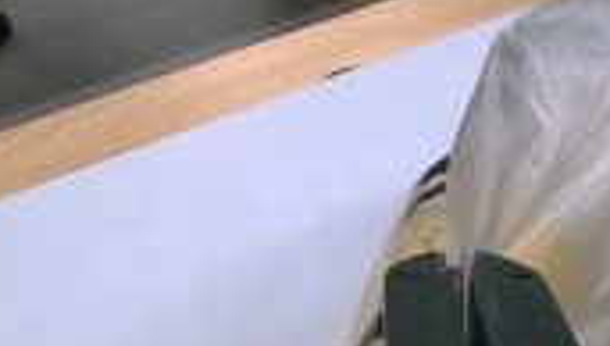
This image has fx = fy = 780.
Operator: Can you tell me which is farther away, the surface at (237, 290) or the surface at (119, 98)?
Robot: The surface at (119, 98) is further away.
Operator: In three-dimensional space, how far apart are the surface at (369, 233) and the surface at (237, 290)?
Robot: Roughly 2.5 in in a straight line.
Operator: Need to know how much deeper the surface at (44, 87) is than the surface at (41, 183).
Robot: That's about 48.3 in.
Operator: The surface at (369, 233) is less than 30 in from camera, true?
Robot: Yes.
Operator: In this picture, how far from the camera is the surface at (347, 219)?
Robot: Approximately 13.9 in.
